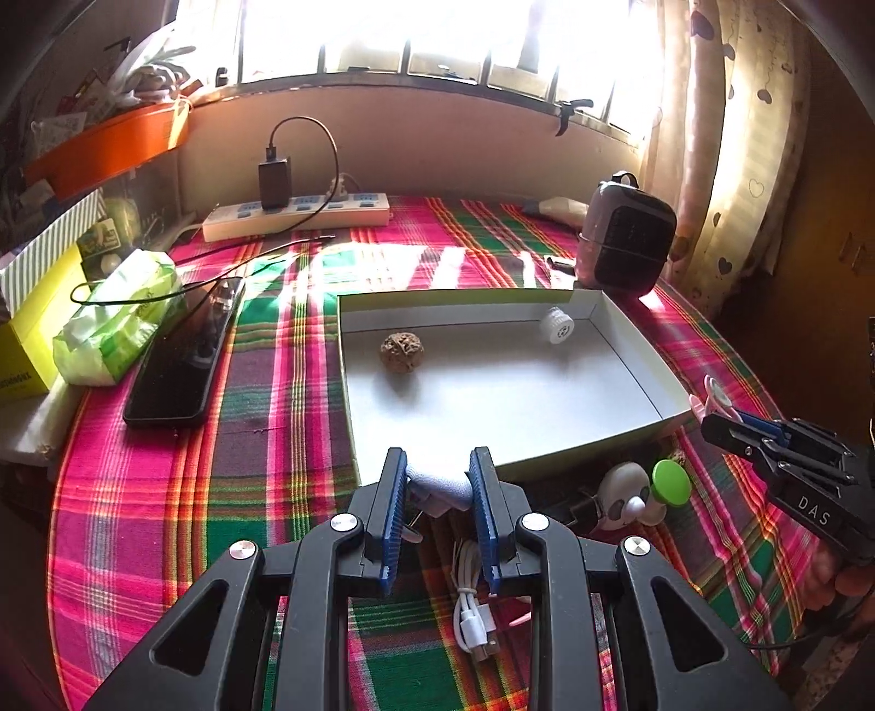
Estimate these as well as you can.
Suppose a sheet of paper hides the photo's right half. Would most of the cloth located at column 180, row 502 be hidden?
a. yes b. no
b
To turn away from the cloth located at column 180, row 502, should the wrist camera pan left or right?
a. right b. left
a
